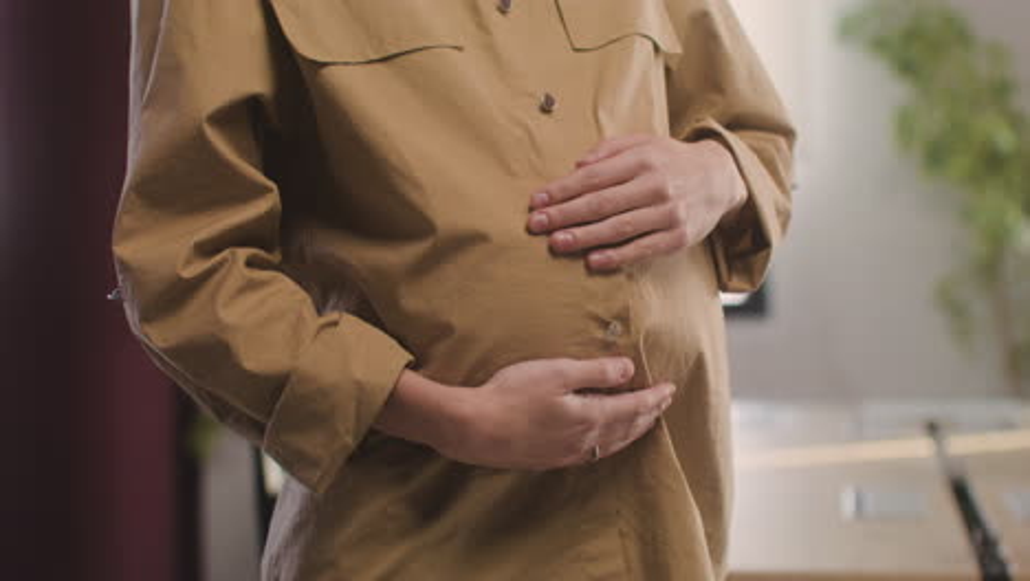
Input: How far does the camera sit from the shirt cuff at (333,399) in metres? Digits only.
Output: 1.26
